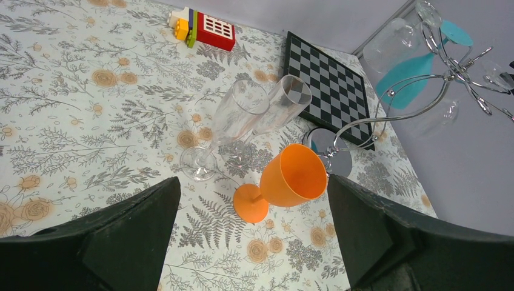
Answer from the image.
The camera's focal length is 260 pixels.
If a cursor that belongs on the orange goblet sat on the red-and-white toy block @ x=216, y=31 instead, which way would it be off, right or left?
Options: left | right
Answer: left
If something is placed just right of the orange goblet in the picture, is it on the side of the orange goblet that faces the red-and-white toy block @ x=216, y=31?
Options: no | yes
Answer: no
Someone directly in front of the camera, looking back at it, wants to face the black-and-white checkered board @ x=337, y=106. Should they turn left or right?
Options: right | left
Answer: left
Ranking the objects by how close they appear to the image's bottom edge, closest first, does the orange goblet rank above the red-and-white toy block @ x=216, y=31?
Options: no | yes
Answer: yes
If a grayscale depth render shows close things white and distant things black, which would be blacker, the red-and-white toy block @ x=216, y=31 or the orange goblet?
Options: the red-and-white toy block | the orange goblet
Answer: the red-and-white toy block
